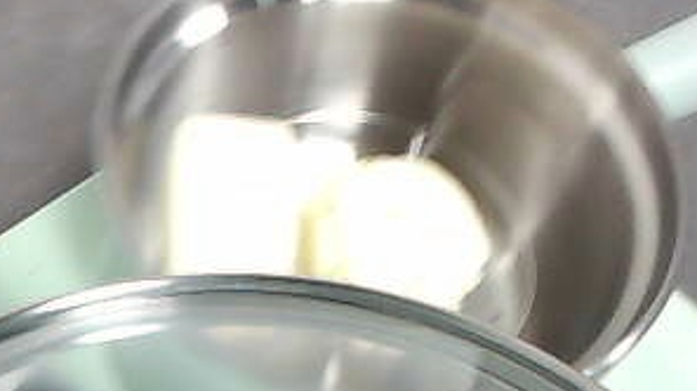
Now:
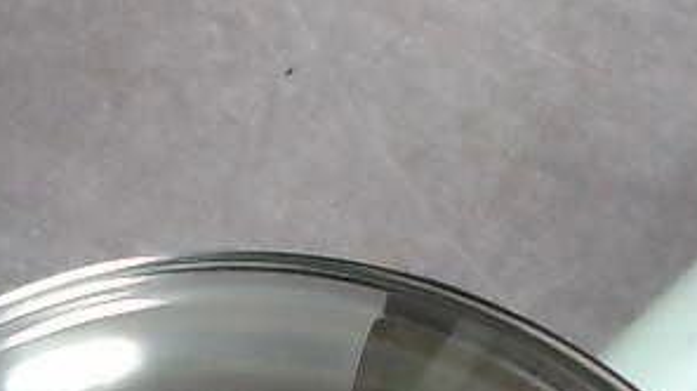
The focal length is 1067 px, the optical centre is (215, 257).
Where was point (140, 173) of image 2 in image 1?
out of view
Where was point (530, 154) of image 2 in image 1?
out of view
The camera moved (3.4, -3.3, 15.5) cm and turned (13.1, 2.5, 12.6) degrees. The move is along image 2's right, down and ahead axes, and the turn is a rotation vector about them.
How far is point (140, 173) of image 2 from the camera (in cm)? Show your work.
Same point in image 1: out of view, so can't triangulate
Depth ~ 43.4 cm
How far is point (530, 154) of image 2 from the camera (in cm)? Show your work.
Same point in image 1: out of view, so can't triangulate
Depth ~ 43.5 cm
